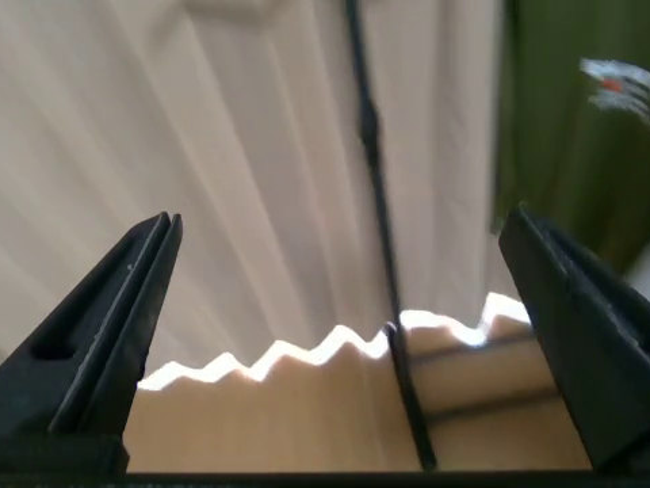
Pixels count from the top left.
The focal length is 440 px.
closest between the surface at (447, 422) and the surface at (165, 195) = The surface at (165, 195).
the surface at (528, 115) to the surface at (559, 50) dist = 4.9 inches.
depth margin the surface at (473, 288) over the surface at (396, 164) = 6.0 inches.
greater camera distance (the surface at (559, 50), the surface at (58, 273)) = The surface at (58, 273).
